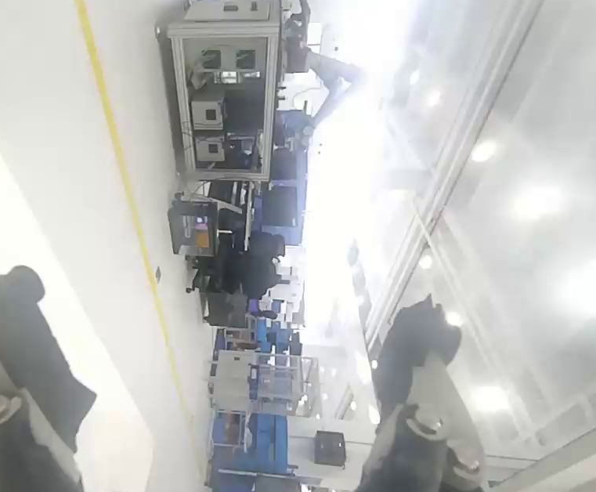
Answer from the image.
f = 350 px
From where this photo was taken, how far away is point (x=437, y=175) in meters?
6.38 metres
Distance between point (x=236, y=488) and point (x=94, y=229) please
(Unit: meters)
5.09 metres
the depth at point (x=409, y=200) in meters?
6.88 metres
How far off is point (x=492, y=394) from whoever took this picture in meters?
5.03 metres
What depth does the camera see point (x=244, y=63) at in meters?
2.85 metres
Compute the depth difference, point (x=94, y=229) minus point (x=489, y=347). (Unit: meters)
-3.48 metres
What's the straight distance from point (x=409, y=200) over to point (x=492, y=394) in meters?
3.36 metres
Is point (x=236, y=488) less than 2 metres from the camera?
no
